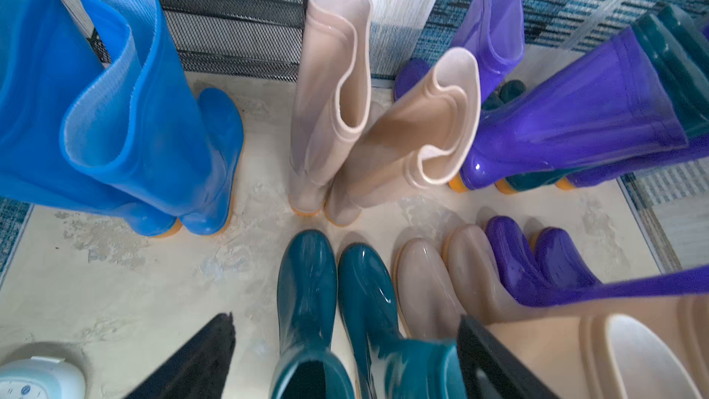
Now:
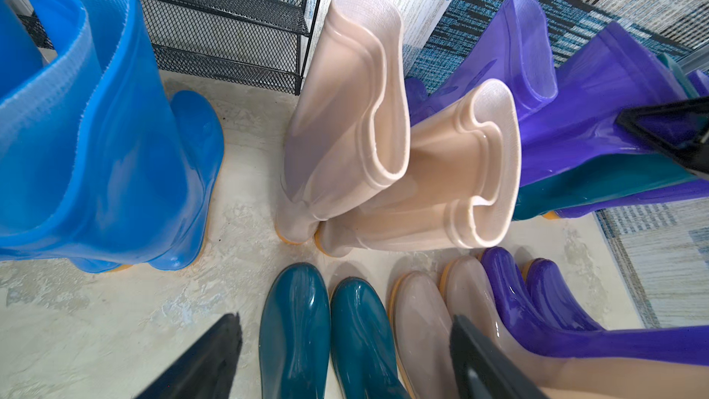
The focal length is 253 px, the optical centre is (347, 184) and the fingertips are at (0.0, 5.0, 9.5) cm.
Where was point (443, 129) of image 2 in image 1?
[417, 97]
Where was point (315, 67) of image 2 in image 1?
[304, 55]
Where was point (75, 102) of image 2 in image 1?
[127, 91]
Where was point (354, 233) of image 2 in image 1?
[348, 196]
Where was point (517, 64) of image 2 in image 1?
[486, 32]
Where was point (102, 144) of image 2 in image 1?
[144, 123]
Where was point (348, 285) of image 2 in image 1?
[353, 249]
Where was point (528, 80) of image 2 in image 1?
[495, 46]
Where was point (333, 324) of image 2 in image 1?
[340, 281]
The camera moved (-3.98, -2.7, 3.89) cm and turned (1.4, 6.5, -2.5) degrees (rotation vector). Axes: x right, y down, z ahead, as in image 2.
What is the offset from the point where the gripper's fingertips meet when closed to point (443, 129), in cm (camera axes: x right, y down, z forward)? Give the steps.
Match in image 1: (417, 97)
Lens distortion: small
Corrected for the turn = (417, 97) rotated by (-1.4, -6.5, 2.5) degrees = (390, 108)
Disparity in x = 390 - 443 = -53 px
Pixels from centre = 390 - 347 = 43 px
Depth = (focal length * move right - pixels from centre * move ahead) / disparity = (253 * (-3.98) - 43 * 3.89) / (-53) = (-1006.94 - 167.27) / (-53) = -1174.21 / (-53) = 22.2 cm
Right of the camera ≈ 8.5 cm
Down from the camera ≈ -4.6 cm
Offset = (right, down, depth) - fingertips = (8.5, -4.6, 22.2) - (0.0, 5.0, 9.5) = (8.5, -9.6, 12.7) cm
Is that point where the fingertips would close? no
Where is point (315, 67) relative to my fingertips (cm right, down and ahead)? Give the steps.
Match in image 1: (304, 55)
Lens distortion: small
Corrected for the turn = (304, 55) rotated by (-1.4, -6.5, 2.5) degrees = (280, 57)
Disparity in x = 280 - 315 = -35 px
Pixels from centre = 280 - 347 = -67 px
Depth = (focal length * move right - pixels from centre * move ahead) / disparity = (253 * (-3.98) - (-67) * 3.89) / (-35) = (-1006.94 - (-260.63)) / (-35) = -746.31 / (-35) = 21.3 cm
Right of the camera ≈ -2.7 cm
Down from the camera ≈ -9.3 cm
Offset = (right, down, depth) - fingertips = (-2.7, -9.3, 21.3) - (0.0, 5.0, 9.5) = (-2.7, -14.3, 11.8) cm
Is that point where the fingertips would close? no
